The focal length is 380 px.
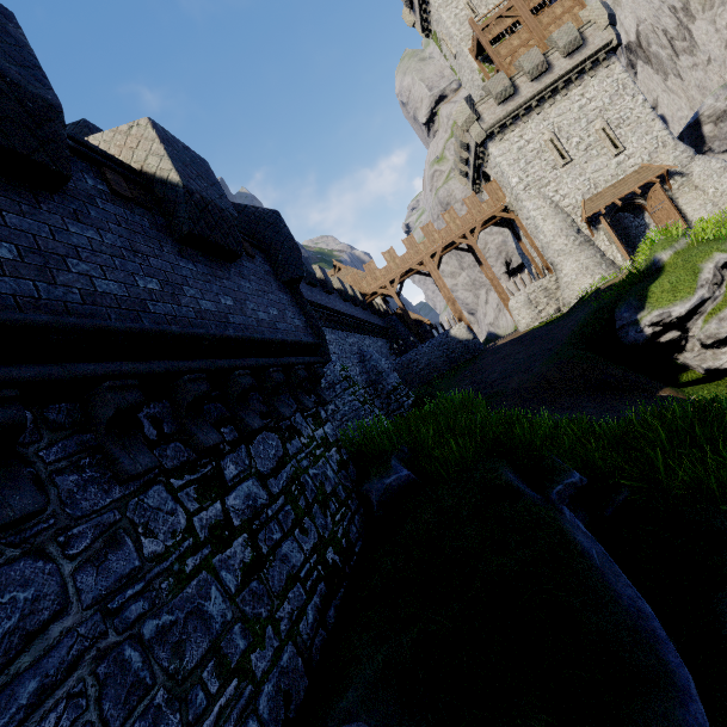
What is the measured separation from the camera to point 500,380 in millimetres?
19142

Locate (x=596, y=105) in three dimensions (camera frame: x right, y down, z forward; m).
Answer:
(16.56, -18.36, 27.81)

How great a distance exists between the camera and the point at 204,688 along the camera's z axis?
2990 millimetres

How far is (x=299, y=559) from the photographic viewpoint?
15.9 ft

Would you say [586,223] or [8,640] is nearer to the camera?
[8,640]

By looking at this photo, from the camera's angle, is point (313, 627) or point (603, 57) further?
point (603, 57)

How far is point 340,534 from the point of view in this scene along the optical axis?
6.09m

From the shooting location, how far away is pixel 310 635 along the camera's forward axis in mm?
4327

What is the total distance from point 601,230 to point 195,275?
30.9m

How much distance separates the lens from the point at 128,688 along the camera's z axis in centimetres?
255

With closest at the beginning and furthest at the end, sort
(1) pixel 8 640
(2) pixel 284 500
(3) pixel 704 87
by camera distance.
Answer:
(1) pixel 8 640 → (2) pixel 284 500 → (3) pixel 704 87

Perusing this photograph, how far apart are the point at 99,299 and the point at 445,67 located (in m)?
92.3

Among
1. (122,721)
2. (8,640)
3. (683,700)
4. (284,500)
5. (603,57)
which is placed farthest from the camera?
(603,57)

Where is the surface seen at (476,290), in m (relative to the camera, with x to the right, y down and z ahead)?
(20.03, -12.86, 68.35)

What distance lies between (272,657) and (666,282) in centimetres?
1851

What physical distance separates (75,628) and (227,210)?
5686 mm

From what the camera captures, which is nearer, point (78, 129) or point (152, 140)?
point (152, 140)

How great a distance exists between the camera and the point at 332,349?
70.1ft

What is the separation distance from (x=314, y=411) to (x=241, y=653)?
15.0ft

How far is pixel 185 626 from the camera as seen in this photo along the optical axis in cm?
311

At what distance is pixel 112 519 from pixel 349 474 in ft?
16.2

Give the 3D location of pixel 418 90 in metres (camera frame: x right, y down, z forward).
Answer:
(11.04, -55.39, 78.41)

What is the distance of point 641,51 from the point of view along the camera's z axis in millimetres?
46530
